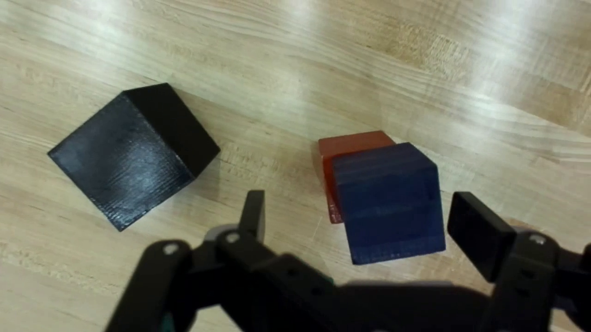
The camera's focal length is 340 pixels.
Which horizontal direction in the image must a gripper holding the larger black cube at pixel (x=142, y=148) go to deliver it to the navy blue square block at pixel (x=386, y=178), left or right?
right

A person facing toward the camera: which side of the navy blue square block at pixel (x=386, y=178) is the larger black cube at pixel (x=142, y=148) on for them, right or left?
right

